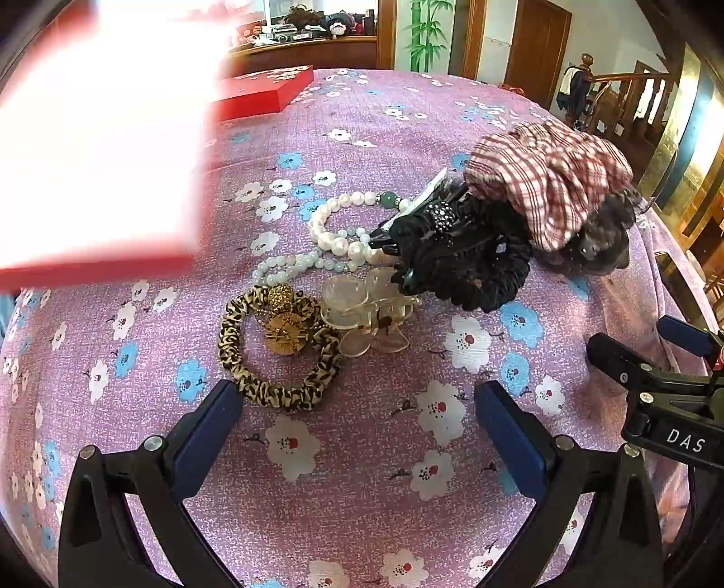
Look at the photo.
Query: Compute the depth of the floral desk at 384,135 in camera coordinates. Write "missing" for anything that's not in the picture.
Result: 25.2 cm
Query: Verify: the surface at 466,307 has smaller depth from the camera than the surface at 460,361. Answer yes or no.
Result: yes
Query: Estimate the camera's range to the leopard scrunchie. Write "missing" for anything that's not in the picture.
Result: 12.4 cm
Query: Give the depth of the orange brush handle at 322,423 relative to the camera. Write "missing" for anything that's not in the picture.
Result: missing
